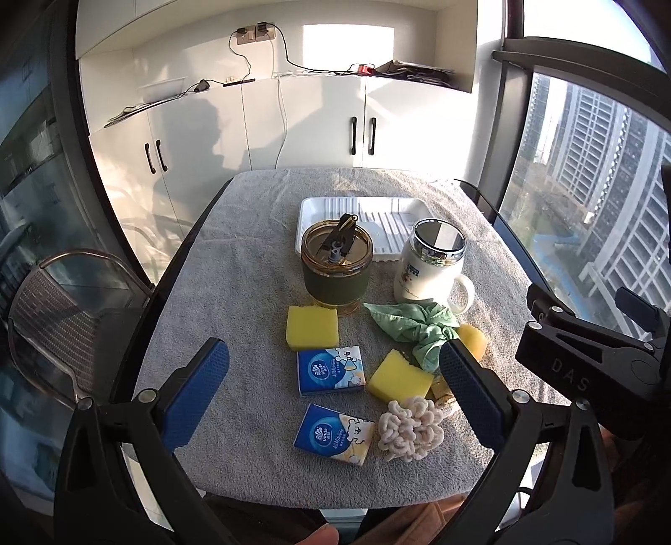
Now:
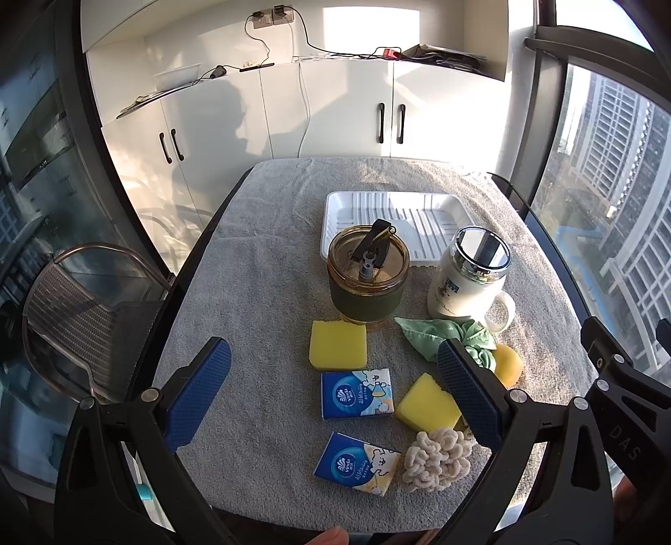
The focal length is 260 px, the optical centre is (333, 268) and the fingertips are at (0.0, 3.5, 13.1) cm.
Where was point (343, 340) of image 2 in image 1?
[316, 322]
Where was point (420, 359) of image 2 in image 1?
[388, 339]
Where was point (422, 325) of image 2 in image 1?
[389, 308]
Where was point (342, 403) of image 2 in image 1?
[316, 376]
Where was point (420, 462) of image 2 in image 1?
[393, 427]
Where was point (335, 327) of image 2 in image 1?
[309, 311]
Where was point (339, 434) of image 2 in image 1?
[315, 405]
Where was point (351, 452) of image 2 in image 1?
[327, 421]
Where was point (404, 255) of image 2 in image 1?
[368, 243]
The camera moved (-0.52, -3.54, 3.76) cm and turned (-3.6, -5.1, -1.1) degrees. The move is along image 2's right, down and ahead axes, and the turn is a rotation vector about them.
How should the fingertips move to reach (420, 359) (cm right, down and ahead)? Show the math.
Match in image 1: (388, 339)
Lens distortion: too large to triangulate
Estimated depth ≈ 29.5 cm
Right of the camera ≈ 10.9 cm
Down from the camera ≈ 11.3 cm
From the fingertips = (right, down, depth) - fingertips = (10.9, 11.3, 29.5) - (0.0, 3.5, 13.1) = (10.9, 7.8, 16.4) cm
Is that point where the fingertips would close? no
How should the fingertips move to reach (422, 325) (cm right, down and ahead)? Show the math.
Match in image 1: (389, 308)
Lens distortion: small
Corrected for the turn = (389, 308) rotated by (3.6, 5.1, 1.1) degrees = (413, 293)
Disparity in y = 293 - 325 = -32 px
Pixels from centre = 293 - 268 = 25 px
Depth = (focal length * move down - pixels from centre * move ahead) / disparity = (260 * (-3.54) - 25 * 3.76) / (-32) = (-920.4 - 94) / (-32) = -1014.4 / (-32) = 31.7 cm
Right of the camera ≈ 11.6 cm
Down from the camera ≈ 7.4 cm
From the fingertips = (right, down, depth) - fingertips = (11.6, 7.4, 31.7) - (0.0, 3.5, 13.1) = (11.6, 3.9, 18.6) cm
Is that point where the fingertips would close? no
